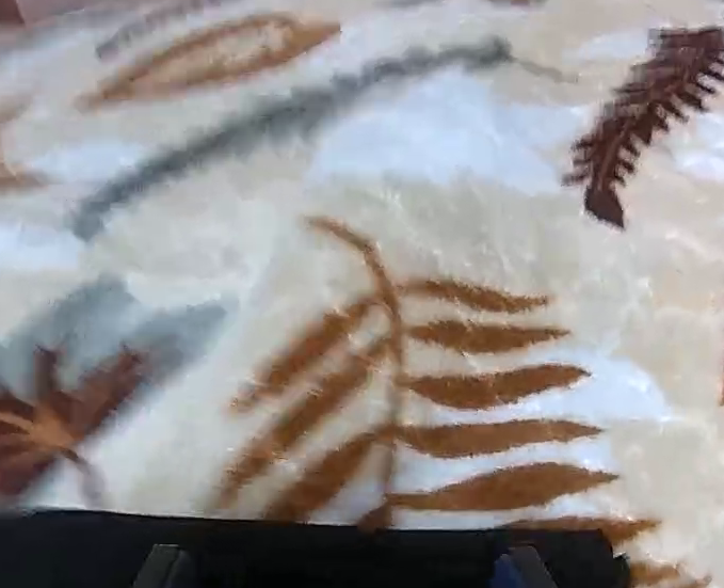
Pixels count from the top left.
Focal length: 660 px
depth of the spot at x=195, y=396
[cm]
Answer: 19.1
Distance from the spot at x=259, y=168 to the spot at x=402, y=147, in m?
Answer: 0.082
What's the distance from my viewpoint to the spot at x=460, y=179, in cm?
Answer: 21.7
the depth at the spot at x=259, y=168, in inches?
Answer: 11.1
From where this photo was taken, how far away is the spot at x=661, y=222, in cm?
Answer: 22.6
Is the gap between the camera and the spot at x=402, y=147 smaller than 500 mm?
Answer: yep
